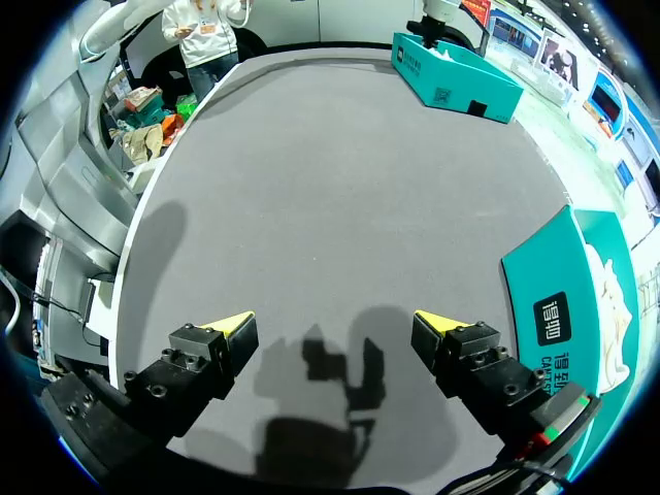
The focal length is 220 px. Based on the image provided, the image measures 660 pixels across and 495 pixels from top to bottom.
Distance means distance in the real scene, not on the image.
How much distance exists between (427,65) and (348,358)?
59.5 centimetres

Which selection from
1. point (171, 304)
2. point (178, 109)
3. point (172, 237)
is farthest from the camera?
point (178, 109)

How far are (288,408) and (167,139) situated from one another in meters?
2.472

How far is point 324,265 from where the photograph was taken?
254 millimetres

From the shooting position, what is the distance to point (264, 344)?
0.211 m

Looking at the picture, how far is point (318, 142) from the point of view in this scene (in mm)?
360

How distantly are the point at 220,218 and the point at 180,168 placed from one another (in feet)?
0.649

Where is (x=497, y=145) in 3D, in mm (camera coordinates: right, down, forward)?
(381, -213, 374)

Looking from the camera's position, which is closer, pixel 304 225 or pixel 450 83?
pixel 304 225

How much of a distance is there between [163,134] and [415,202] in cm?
242.0

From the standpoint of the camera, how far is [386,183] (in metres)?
0.312

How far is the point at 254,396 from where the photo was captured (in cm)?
18.2

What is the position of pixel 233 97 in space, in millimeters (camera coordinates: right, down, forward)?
(-294, -406, 492)

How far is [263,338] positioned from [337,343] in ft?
0.269

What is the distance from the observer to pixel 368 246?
0.264 m

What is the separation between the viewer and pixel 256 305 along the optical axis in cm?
23.3

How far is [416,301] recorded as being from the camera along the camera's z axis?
230 mm

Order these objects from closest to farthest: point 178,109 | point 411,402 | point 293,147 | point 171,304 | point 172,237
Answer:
1. point 411,402
2. point 171,304
3. point 172,237
4. point 293,147
5. point 178,109

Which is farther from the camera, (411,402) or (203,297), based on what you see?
(203,297)

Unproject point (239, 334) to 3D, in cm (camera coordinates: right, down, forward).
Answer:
(-4.5, 4.7, 9.0)

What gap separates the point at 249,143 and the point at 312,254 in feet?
0.869

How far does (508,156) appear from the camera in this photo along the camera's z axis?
358 millimetres
